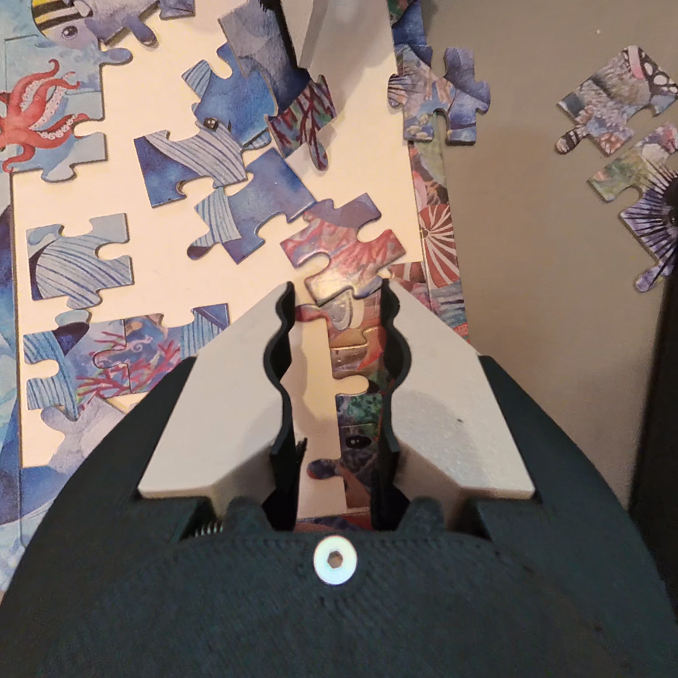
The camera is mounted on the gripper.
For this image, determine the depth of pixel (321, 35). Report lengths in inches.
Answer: 6 inches.
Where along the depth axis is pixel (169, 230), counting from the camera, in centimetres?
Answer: 16 centimetres.
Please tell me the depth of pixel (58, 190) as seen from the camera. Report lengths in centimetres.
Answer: 16 centimetres.
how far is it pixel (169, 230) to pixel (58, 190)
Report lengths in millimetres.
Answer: 57 millimetres.
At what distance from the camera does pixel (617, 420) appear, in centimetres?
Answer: 15 centimetres.
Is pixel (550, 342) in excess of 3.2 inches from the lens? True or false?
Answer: True.
